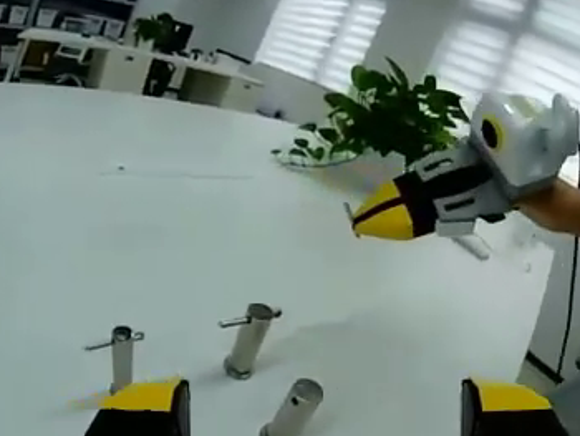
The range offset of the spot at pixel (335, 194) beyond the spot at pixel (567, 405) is 55.5 cm.
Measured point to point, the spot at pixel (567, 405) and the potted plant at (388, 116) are 76.6 cm apart.
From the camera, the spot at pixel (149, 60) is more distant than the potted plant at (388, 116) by 172.7 cm.
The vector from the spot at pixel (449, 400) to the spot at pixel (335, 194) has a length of 54.5 cm.
